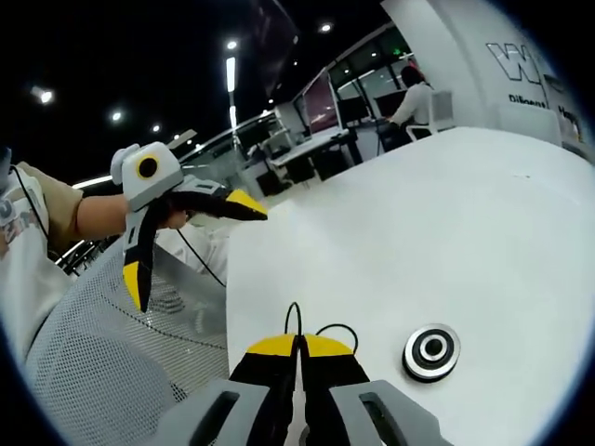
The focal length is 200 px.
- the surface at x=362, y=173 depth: 19.2 inches.
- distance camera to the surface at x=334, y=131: 22.9 inches.
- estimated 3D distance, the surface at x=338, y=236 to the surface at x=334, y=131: 18.0 inches.
